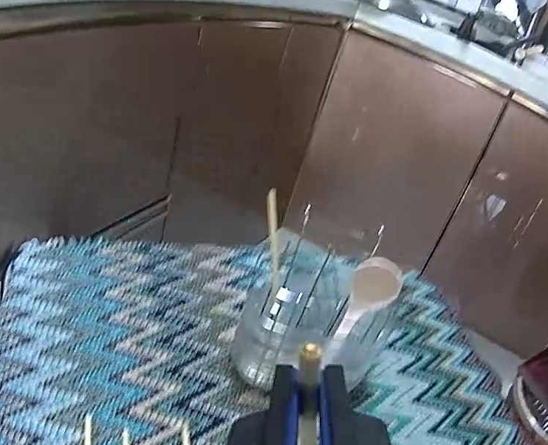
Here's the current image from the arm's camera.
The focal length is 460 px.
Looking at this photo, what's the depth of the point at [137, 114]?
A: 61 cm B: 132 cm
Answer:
A
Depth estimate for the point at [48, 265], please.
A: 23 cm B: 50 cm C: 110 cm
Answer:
B
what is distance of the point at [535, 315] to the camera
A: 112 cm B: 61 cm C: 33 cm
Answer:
A
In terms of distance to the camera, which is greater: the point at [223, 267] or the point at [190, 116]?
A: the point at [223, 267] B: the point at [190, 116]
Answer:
B
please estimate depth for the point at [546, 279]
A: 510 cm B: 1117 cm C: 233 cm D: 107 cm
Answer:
D
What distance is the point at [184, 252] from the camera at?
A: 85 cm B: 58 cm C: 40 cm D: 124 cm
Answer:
B
